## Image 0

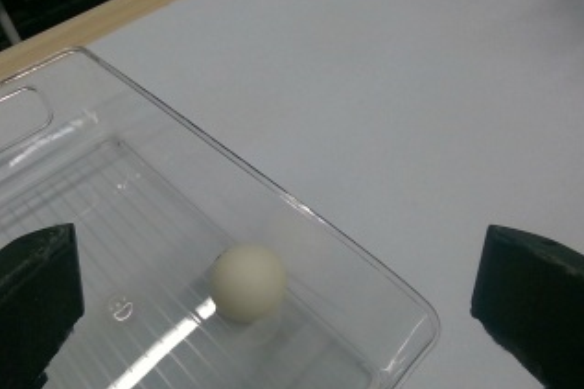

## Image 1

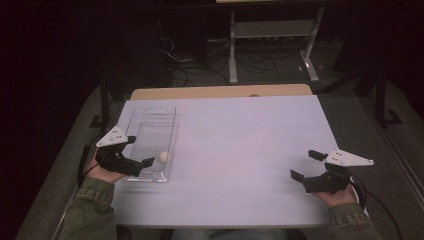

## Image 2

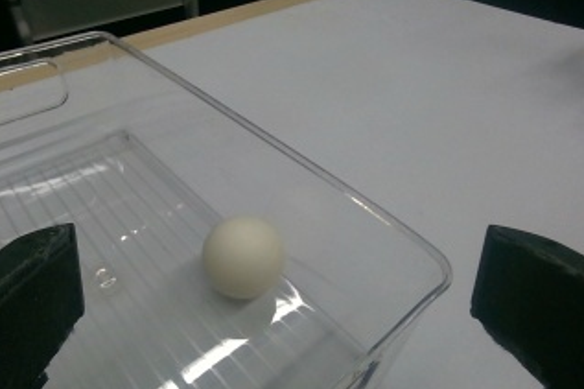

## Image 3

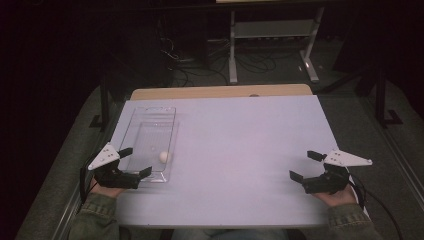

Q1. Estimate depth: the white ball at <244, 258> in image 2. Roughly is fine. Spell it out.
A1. one hundred ninety-two millimetres

